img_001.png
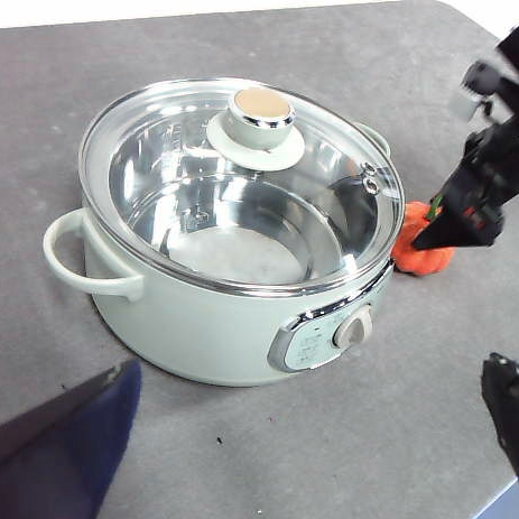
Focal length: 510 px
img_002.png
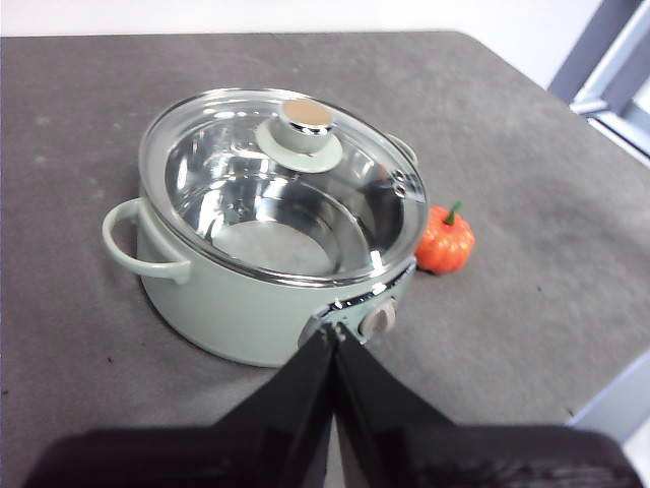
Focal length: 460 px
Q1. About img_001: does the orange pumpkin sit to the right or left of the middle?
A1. right

